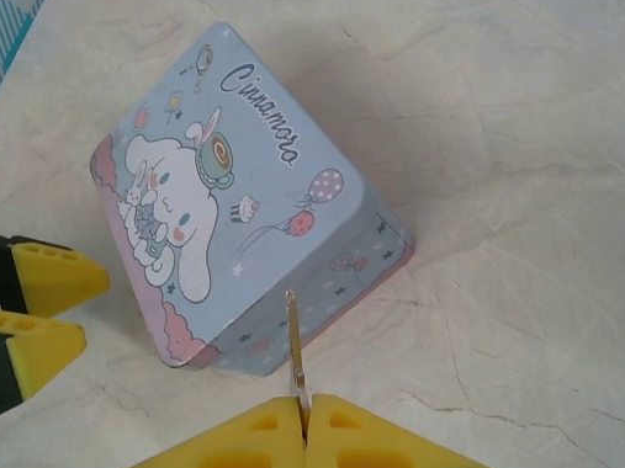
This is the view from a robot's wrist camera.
How far from the camera would you say the point at [165, 334] is? Answer in centimeters. Round it. Answer in a sentence.

Seen from the camera, the point at [165, 334] lies at a depth of 23 cm.

The point at [296, 217] closer than the point at [459, 259]?

Yes

Quick one: depth of the point at [488, 395]? Answer in centimeters. Round it. Answer in a sentence.

Looking through the camera, the point at [488, 395] is about 22 cm away.

Tell me how far into the scene the point at [218, 132] sits, measured from the camera. Answer in centimeters. Round it. Answer in a sentence.

In this image, the depth of the point at [218, 132] is roughly 26 cm.

So which is further, the point at [216, 420] or the point at [52, 233]? Answer in a sentence.

Of the point at [216, 420] and the point at [52, 233], the one farther from the camera is the point at [52, 233].

